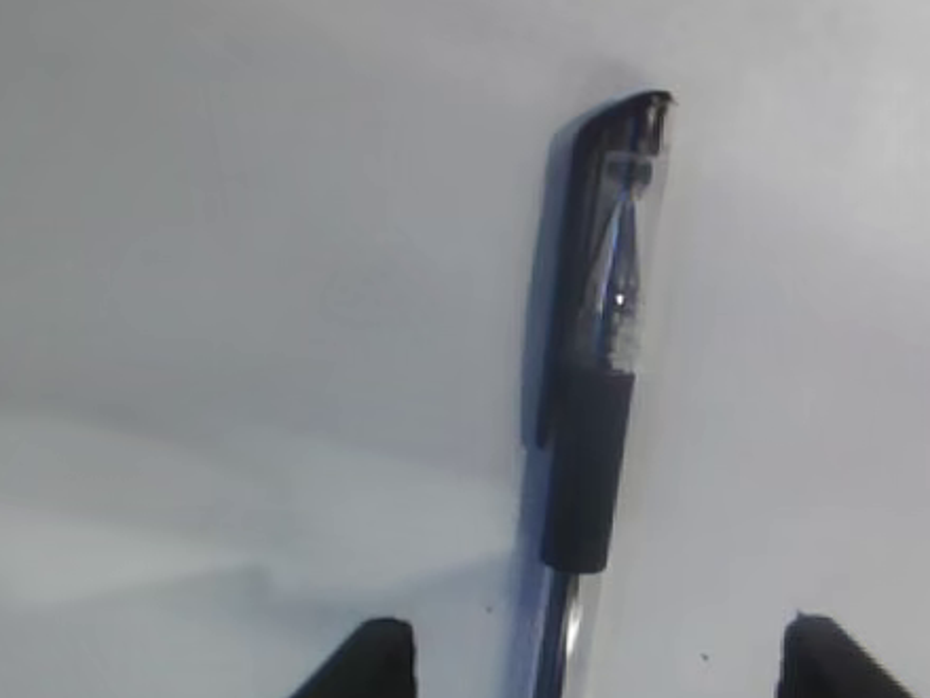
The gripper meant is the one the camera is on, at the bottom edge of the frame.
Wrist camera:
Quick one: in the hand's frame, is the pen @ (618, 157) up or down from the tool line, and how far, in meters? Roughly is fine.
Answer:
0.06 m up
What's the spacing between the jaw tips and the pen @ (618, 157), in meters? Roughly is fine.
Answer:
~0.07 m
